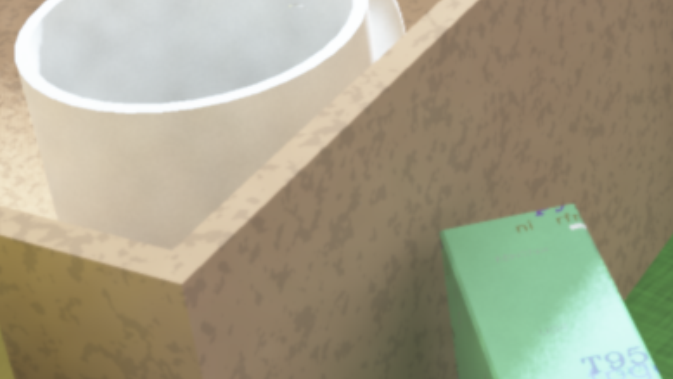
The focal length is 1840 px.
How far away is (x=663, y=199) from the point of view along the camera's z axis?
0.50m

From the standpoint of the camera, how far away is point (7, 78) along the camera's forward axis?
2.082 ft

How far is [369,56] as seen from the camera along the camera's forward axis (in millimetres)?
429

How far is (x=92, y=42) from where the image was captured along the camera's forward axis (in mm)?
464

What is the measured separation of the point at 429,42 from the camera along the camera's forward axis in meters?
0.37

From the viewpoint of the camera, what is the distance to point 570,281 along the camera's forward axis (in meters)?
0.36

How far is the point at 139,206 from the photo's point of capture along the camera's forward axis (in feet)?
1.36
